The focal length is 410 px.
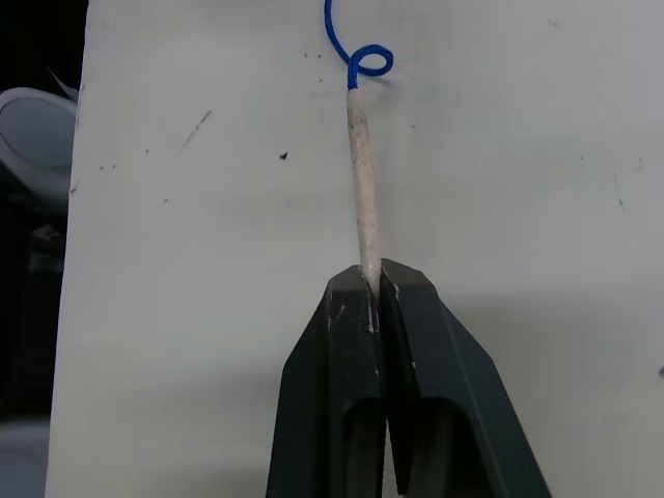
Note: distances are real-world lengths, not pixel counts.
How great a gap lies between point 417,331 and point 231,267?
6.9 cm

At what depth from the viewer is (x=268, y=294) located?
0.116m

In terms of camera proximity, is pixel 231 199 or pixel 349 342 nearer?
pixel 349 342

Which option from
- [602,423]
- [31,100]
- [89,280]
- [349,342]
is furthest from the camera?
[31,100]

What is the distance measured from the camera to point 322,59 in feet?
0.469

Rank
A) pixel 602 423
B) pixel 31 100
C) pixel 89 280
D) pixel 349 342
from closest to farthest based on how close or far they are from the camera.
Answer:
pixel 349 342 < pixel 602 423 < pixel 89 280 < pixel 31 100

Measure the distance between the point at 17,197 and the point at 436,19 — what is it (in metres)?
0.348

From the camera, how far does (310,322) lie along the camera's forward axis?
0.246 feet

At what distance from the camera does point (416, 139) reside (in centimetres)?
12.7

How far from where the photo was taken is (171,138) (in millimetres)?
137

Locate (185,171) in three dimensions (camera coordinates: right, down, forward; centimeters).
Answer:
(-4.8, -2.4, 13.2)

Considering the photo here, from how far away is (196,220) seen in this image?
12.6cm

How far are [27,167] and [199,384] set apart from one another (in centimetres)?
31.0

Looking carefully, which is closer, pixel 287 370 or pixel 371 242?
pixel 287 370

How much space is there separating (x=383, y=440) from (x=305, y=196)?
0.080m

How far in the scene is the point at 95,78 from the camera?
15.0 centimetres

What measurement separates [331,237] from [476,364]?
0.208 ft

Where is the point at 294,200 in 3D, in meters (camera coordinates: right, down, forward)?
(-0.012, -0.014, 0.125)

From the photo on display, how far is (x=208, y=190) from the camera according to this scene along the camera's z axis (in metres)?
0.129

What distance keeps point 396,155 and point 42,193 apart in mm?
326

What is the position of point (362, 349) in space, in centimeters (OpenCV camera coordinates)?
(0.5, 1.6, 6.5)

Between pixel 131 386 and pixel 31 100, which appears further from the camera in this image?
pixel 31 100

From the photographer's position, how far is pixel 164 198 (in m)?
0.130
